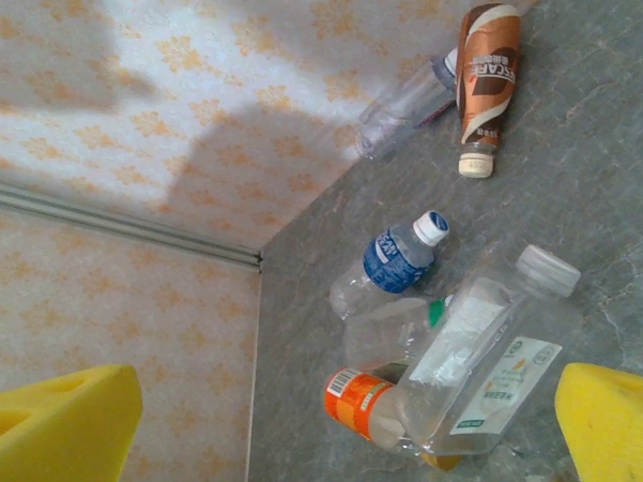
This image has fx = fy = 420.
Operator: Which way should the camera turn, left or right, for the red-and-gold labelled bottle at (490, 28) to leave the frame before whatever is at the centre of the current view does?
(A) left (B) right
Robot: (A) left
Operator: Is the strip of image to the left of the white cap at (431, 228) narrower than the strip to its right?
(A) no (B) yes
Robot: (A) no
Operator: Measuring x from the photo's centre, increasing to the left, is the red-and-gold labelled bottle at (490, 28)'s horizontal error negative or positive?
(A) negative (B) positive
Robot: (A) negative
